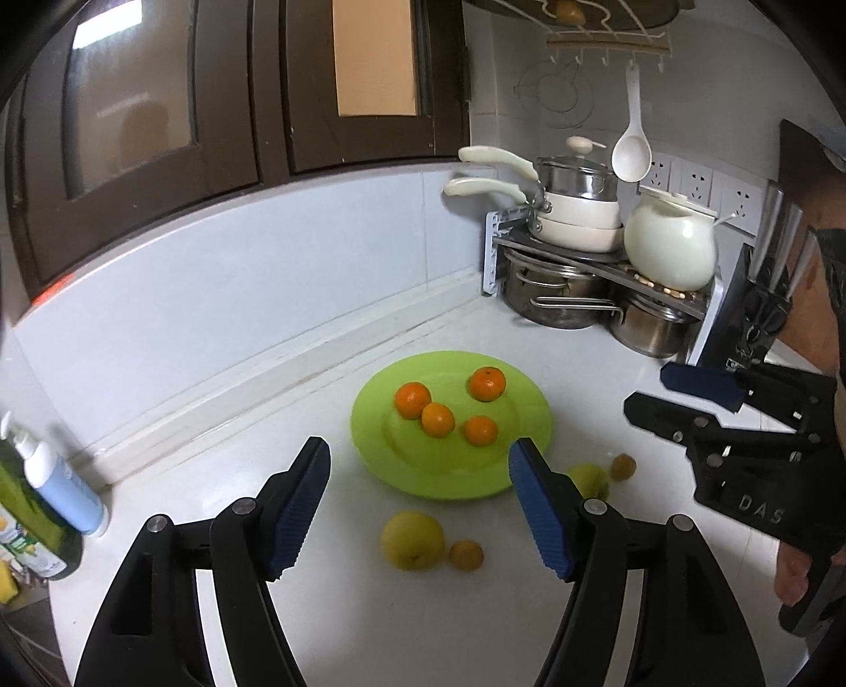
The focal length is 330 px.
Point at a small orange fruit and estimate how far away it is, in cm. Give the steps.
Position in the image: (412, 397)
Opposite edges: (401, 414), (422, 384)
Apparent size = sqrt((422 - 401)^2 + (414 - 384)^2) = 37 px
Real size: about 4.1 cm
Distance = focal length * real size / apparent size = 330 * 4.1 / 37 = 36.6 cm
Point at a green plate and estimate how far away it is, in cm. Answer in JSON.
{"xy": [424, 466], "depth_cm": 30.7}
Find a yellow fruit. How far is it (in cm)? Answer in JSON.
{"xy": [412, 537], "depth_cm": 21.5}
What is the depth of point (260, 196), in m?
0.314
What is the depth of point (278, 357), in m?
0.400
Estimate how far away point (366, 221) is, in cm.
40.5
